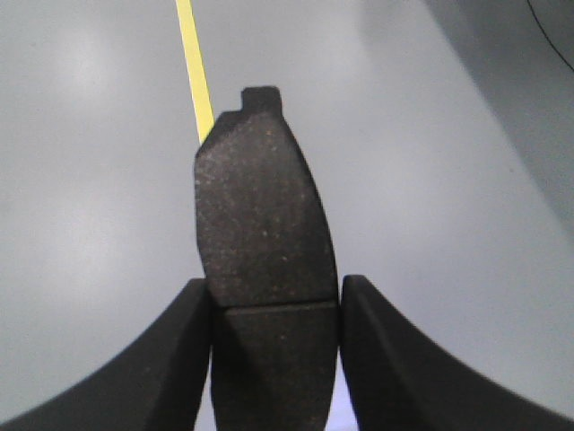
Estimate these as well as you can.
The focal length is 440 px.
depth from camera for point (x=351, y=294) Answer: Around 10.8 cm
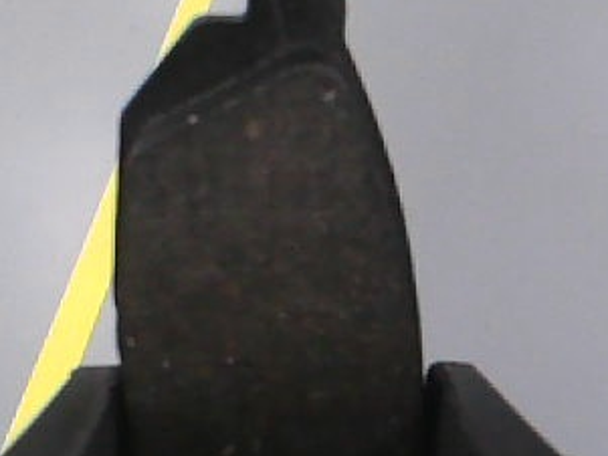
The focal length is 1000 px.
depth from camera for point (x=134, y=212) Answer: Around 10.6 cm
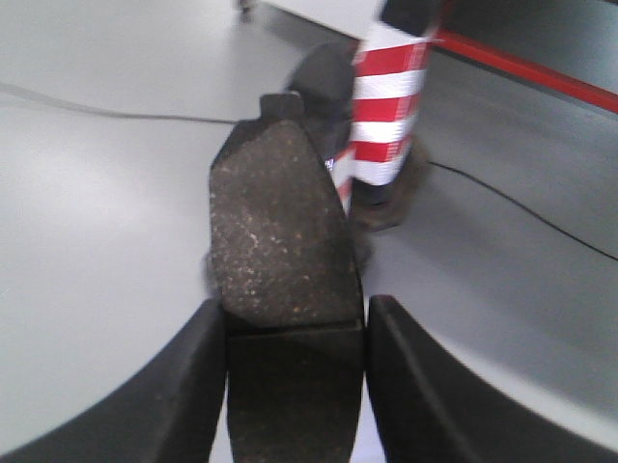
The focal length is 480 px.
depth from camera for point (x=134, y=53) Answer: Around 163.5 cm
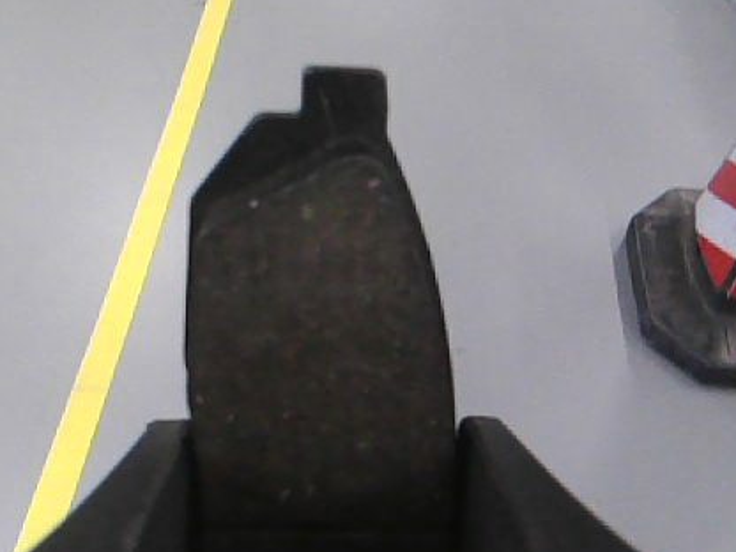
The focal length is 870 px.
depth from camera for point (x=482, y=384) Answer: Around 131.8 cm
